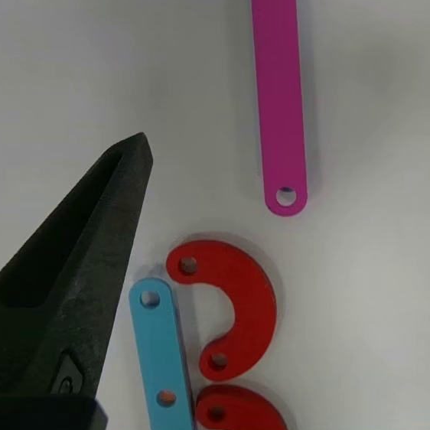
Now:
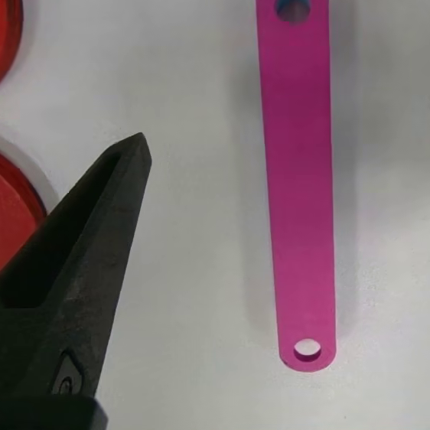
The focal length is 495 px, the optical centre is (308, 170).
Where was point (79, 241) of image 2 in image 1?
on the gripper
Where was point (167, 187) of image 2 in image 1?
[364, 400]
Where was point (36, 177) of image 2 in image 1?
[281, 405]
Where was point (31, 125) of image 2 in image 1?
[279, 374]
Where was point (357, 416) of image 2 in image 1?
out of view
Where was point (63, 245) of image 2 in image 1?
on the gripper
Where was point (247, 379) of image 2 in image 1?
out of view
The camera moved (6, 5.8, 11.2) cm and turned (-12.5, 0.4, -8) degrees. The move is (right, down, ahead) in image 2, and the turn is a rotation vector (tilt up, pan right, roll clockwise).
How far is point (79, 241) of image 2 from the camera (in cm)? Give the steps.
Same point in image 1: it moves with the camera, so can't triangulate
Depth ~ 8.8 cm
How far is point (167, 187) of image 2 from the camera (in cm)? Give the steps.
Same point in image 1: (364, 400)
Lens distortion: small
With the camera's turn undone = (364, 400) rotated by (12.5, -0.4, 8) degrees = (334, 284)
Disparity in x = 334 - 167 = 167 px
Pixels from centre = 334 - 308 = 26 px
Depth = (focal length * move right - pixels from centre * move ahead) / disparity = (495 * 6 - 26 * 11.2) / 167 = (2970 - 291.2) / 167 = 2678.8 / 167 = 16.0 cm
